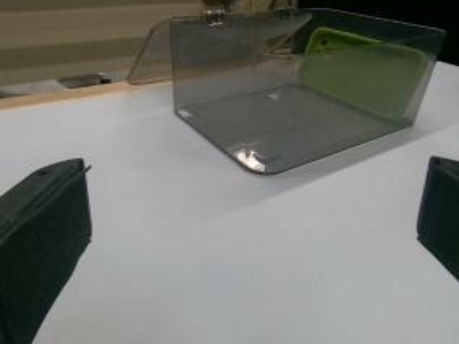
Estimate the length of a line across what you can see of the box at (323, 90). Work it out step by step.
Physical size ≈ 25.4 cm
Edges: (173, 94), (425, 88)
Apparent size = √((425 − 173)² + (94 − 88)²) = 252 px
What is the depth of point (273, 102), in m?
0.251
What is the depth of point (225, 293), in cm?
18.4
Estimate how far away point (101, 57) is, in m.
1.411
